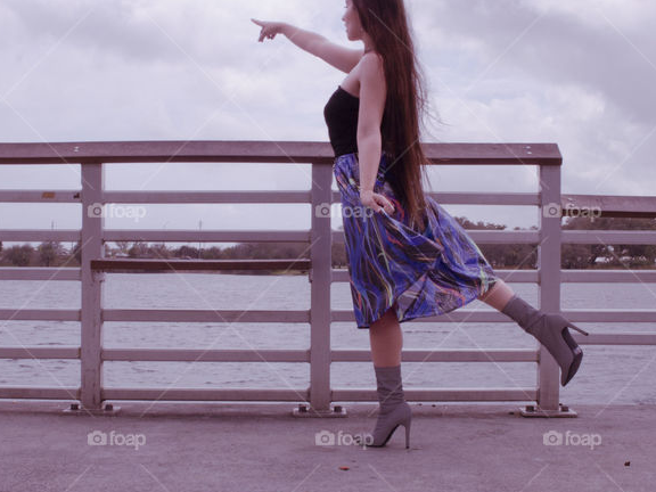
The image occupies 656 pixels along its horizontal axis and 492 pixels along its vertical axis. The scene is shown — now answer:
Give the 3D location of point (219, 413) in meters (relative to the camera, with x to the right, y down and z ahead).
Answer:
(-0.49, 0.76, 4.06)

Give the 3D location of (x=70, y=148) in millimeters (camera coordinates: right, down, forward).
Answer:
(-1203, -454, 4134)

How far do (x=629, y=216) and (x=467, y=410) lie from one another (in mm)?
1199

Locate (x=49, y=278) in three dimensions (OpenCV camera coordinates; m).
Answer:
(-1.28, 0.15, 4.11)

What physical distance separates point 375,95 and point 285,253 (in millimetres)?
1148

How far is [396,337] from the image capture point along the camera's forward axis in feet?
11.4

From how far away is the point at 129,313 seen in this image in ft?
13.9

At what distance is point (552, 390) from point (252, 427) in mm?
1422

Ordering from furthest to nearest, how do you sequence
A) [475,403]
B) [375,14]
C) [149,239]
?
[475,403], [149,239], [375,14]

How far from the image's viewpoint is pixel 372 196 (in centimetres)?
315

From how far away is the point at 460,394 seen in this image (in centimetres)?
416

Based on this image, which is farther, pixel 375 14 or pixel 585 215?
pixel 585 215

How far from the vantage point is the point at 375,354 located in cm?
349

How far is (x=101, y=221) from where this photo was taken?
13.6ft

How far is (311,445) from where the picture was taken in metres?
3.43

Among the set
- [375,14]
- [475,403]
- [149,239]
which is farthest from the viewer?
[475,403]

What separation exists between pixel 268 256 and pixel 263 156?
0.46 metres

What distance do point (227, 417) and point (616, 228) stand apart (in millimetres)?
2215

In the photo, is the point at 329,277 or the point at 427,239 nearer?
the point at 427,239

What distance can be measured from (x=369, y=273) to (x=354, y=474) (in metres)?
0.79

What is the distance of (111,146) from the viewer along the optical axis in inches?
162

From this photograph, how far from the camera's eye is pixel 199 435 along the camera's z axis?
3579mm

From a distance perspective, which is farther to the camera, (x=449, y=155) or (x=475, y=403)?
(x=475, y=403)
